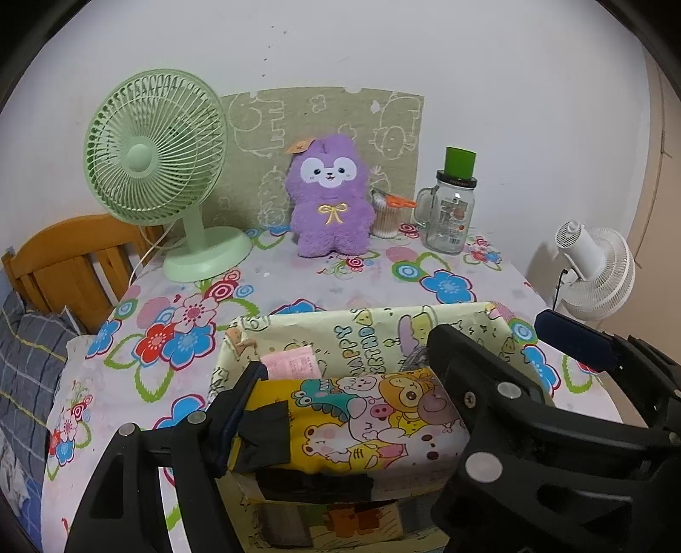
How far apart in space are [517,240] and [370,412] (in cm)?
74.2

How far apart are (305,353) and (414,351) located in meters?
0.081

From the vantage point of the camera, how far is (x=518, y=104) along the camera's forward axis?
1.230 feet

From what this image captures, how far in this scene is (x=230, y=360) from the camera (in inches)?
5.69

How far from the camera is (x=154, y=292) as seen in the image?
0.345 meters

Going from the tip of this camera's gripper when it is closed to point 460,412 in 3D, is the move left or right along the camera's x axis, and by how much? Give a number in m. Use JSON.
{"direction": "right", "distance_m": 0.038}

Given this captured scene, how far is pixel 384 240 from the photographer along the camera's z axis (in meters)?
0.476

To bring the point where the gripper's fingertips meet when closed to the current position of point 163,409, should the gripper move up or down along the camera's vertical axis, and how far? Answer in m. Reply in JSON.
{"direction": "down", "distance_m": 0.078}

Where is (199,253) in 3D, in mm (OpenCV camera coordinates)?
(-243, -74, 391)

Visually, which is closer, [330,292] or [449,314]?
[449,314]

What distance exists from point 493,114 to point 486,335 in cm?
53.2

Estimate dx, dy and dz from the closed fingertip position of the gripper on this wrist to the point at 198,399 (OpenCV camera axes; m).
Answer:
(-0.142, 0.065, 0.085)

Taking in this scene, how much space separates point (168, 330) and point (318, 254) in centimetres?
25.5

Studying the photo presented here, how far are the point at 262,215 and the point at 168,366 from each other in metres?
0.367

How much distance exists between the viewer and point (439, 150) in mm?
459

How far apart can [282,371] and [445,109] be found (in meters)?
0.549

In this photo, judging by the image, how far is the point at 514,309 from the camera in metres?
0.327

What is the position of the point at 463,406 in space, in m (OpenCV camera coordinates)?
(0.038, 0.035, 0.072)

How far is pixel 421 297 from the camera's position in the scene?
0.347m

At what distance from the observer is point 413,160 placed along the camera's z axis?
471mm

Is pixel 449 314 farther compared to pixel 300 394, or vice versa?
pixel 449 314

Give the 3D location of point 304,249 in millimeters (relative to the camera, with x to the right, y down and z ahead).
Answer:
(-63, -77, 412)

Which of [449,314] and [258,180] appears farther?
[258,180]

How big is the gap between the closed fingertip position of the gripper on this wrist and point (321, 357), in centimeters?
5.9

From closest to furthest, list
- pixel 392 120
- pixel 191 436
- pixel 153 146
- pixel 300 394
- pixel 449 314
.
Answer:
1. pixel 191 436
2. pixel 300 394
3. pixel 449 314
4. pixel 153 146
5. pixel 392 120

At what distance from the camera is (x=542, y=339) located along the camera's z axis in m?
0.116

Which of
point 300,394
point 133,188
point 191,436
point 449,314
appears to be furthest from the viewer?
point 133,188
